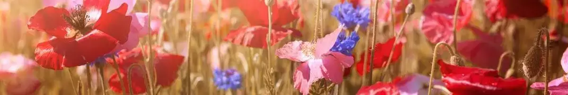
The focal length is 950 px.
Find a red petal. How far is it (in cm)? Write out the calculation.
Location: (257, 36)
Edge pixels: (224, 39), (298, 31)
Apparent span = √((298 - 224)² + (39 - 31)²) = 74 px
Physical span ≈ 5.9 cm
Distance from the camera = focal length × physical span / apparent span = 950 × 5.9 / 74 = 75.7 cm
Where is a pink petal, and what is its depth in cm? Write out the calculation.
Location: (293, 51)
Edge pixels: (275, 52), (312, 55)
Apparent span = √((312 - 275)² + (55 - 52)²) = 37 px
Physical span ≈ 2.6 cm
Distance from the camera = focal length × physical span / apparent span = 950 × 2.6 / 37 = 66.8 cm
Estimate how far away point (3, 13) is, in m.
1.10
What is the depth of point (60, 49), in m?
0.67
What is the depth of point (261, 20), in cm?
77.4
